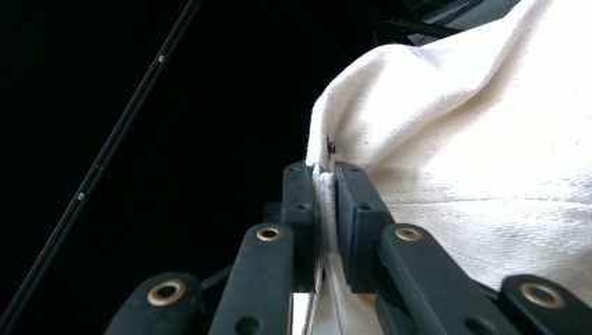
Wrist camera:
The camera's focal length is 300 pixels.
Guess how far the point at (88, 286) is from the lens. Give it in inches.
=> 38.6 in, roughly.
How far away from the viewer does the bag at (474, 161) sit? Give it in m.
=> It's roughly 0.162 m from the lens.
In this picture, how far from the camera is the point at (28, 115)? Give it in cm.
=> It's about 85.9 cm away.
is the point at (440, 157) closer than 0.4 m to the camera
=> Yes
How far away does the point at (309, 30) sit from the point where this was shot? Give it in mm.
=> 1204 mm, roughly.
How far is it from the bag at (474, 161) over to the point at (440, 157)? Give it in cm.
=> Just about 1.7 cm.
